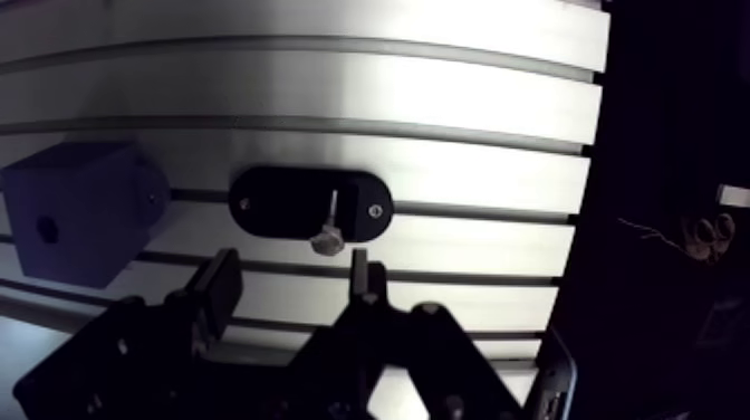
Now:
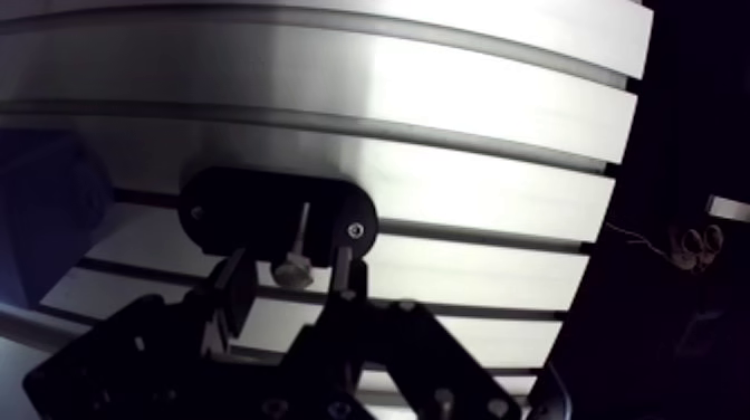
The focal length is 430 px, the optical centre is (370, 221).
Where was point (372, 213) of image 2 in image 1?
[388, 198]
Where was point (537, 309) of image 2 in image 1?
[534, 276]
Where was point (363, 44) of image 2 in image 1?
[371, 62]
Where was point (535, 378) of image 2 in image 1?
[539, 341]
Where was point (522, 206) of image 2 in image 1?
[512, 185]
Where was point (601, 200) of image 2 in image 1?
[579, 177]
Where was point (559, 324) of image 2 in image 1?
[556, 289]
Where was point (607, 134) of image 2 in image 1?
[579, 121]
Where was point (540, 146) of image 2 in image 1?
[523, 135]
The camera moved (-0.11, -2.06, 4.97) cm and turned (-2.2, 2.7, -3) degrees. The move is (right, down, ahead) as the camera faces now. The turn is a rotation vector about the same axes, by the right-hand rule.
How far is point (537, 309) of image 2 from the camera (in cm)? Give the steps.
In image 1: (534, 276)
Lens distortion: too large to triangulate
Estimated depth ≈ 24.9 cm
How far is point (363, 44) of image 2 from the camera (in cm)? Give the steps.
In image 1: (371, 62)
Lens distortion: too large to triangulate
Estimated depth ≈ 18.4 cm
